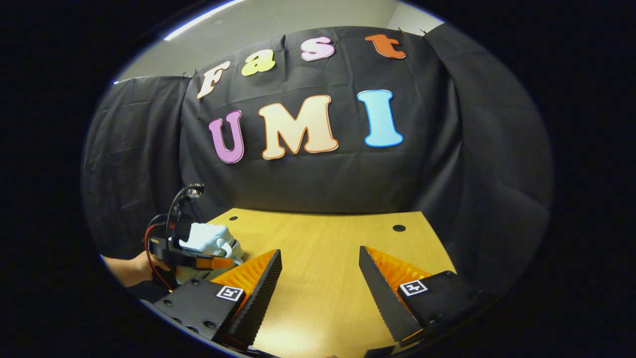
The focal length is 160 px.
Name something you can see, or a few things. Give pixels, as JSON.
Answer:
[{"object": "suitcase", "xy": [208, 237]}]

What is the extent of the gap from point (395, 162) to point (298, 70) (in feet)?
2.318

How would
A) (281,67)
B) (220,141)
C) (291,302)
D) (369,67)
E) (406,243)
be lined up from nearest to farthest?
(291,302) → (406,243) → (369,67) → (281,67) → (220,141)

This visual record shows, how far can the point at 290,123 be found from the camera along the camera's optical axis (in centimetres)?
68.0

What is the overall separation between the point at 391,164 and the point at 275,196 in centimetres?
59.6

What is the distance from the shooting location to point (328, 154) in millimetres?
686

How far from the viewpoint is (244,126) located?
71.3 centimetres

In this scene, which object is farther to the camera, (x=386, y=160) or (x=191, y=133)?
(x=191, y=133)

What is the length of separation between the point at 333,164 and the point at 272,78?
620mm

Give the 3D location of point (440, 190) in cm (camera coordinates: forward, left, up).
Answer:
(63.0, -62.2, -4.0)

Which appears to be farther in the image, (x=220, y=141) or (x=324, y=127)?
(x=220, y=141)

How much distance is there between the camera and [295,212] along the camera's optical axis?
818 mm

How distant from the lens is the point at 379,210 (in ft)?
2.387

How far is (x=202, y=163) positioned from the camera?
0.829m

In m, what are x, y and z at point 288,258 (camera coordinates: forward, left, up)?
(0.486, 0.104, -0.294)

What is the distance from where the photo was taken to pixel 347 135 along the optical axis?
64.8 centimetres

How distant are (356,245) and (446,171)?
600mm

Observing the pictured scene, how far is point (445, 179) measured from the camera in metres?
0.610
